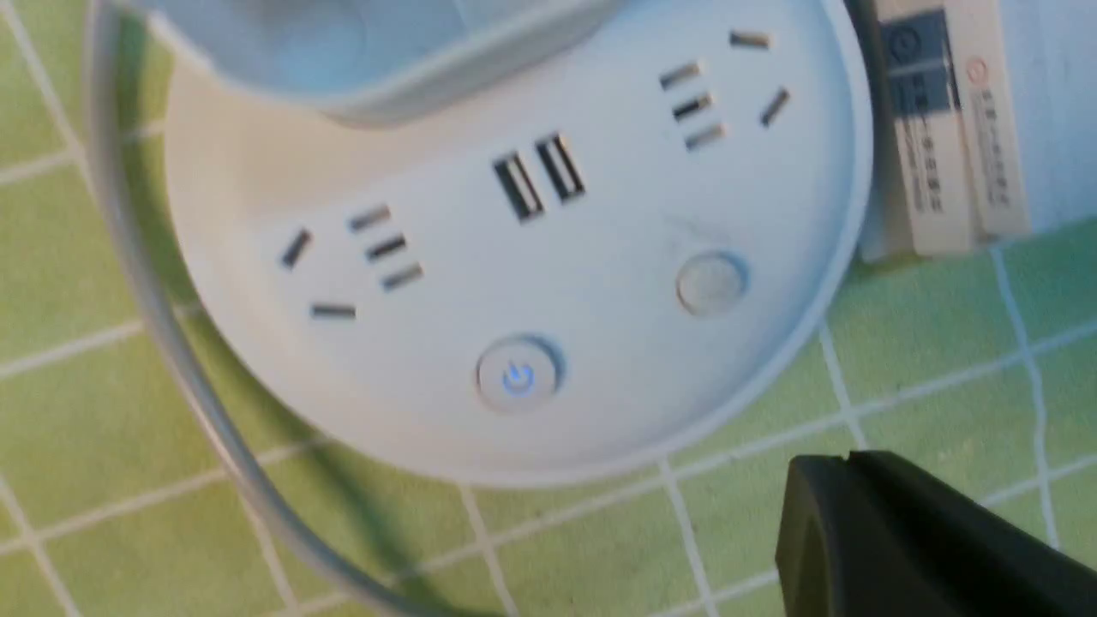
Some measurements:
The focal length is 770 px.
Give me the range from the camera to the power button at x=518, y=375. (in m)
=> 0.16 m
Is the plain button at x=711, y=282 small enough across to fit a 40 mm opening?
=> Yes
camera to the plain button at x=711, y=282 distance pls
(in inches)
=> 6 in
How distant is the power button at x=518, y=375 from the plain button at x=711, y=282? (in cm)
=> 5 cm
